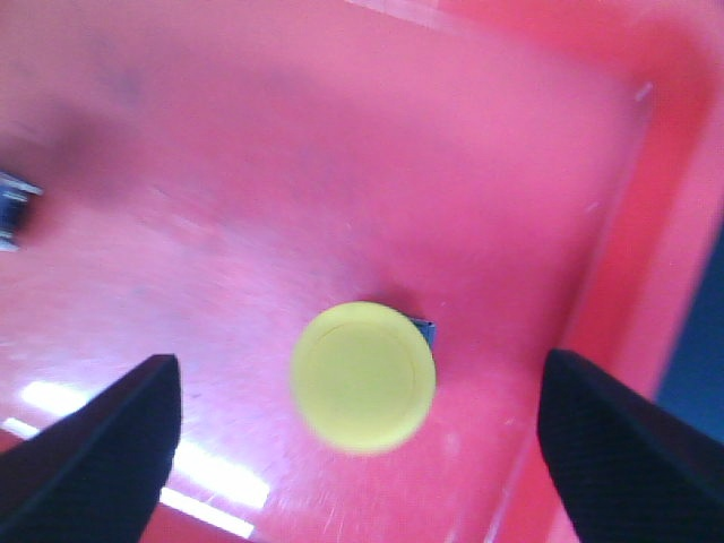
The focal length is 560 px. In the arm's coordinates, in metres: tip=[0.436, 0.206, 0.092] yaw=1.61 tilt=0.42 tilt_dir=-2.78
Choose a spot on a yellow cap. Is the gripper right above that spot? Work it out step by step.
Yellow cap: at (364, 376)
Where the gripper would land: (374, 369)
Offset right in the picture ≈ -0.002 m
Offset up in the picture ≈ -0.002 m
Picture right, in the arm's axes = (cos(yaw), sin(yaw)) = (cos(1.61), sin(1.61)) = (-0.039, 0.999)
Picture up, in the arm's axes = (-sin(yaw), cos(yaw)) = (-0.999, -0.039)
Move = offset right × picture right + offset up × picture up = -0.002 × (-0.039, 0.999) + (-0.002) × (-0.999, -0.039) = (0.002, -0.002) m
Goal = tip + move = (0.436, 0.206) + (0.002, -0.002) = (0.438, 0.204) m
Length of the move = √(0.002² + (-0.002)²) = 0.003 m
Lined up (within 0.02 m)? 0.003 < 0.02, so yes
